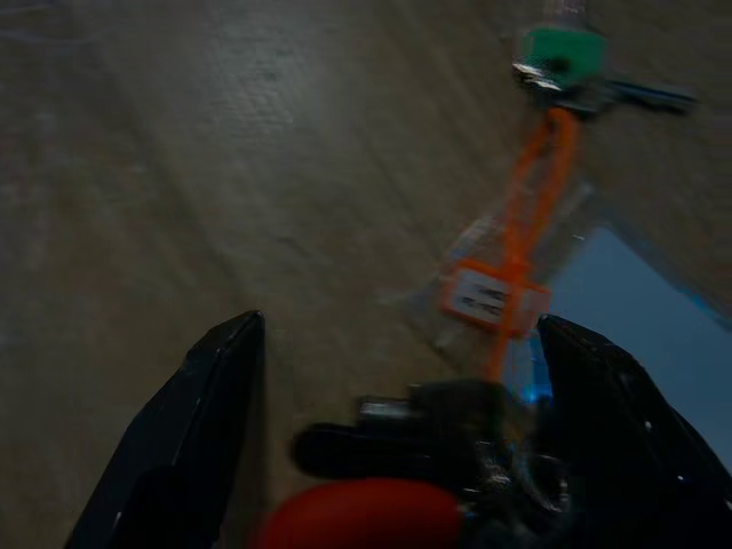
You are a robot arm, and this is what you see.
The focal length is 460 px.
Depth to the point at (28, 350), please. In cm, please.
The depth is 10.4 cm.
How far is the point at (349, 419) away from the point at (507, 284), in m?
0.051 m or so.
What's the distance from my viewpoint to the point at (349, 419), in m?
Somewhere near 0.111 m.
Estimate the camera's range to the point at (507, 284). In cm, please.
11.3 cm or so.
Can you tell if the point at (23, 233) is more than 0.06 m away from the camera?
Yes
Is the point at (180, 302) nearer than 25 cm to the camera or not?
Yes
